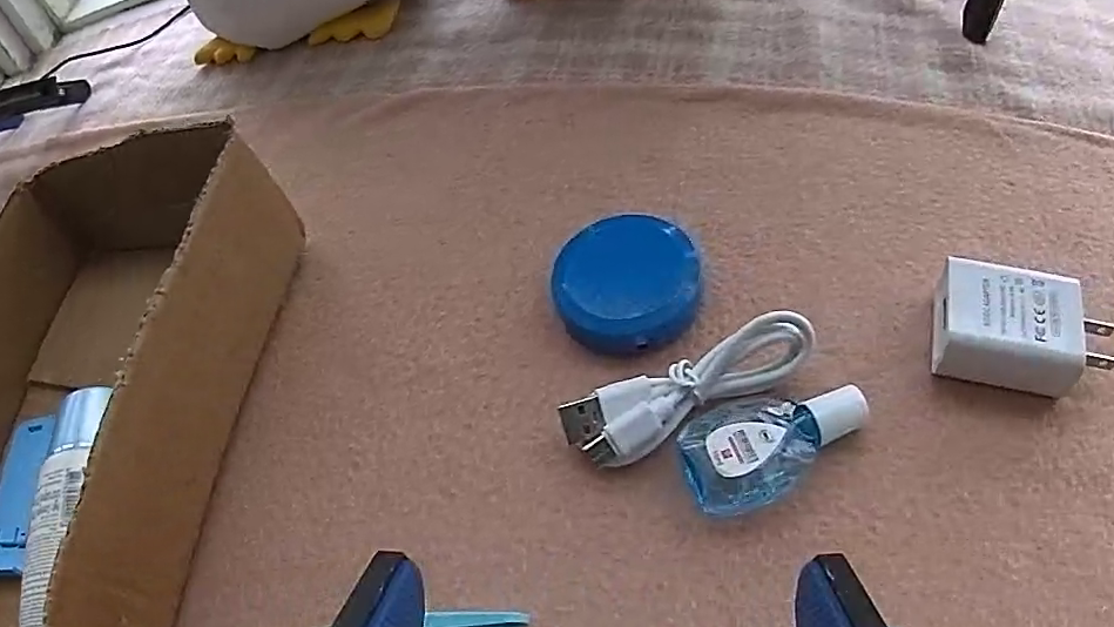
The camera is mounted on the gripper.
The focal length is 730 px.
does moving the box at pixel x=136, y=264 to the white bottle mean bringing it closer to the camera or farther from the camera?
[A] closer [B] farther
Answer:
[A]
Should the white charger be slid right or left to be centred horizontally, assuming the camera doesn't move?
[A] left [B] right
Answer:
[A]
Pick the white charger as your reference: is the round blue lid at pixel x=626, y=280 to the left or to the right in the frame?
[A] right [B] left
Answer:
[B]
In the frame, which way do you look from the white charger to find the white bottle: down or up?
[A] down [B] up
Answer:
[A]
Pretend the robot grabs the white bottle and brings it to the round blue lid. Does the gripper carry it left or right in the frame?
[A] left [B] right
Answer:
[B]
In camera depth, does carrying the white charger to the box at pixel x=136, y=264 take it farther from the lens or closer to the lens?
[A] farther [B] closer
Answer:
[A]
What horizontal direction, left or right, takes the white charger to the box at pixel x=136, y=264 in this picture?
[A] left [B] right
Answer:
[A]
